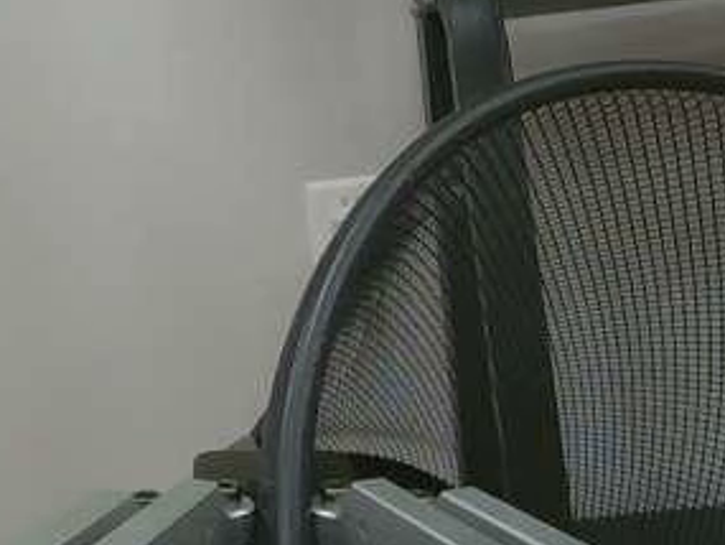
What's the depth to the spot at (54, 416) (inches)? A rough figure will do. 40 in.
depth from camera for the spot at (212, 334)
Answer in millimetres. 1012 mm.
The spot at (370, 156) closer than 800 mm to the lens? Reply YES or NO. NO.
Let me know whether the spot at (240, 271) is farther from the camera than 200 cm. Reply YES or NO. NO.
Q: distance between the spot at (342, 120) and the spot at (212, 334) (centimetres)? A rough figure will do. 25 cm.
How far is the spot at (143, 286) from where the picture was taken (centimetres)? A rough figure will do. 100 cm.
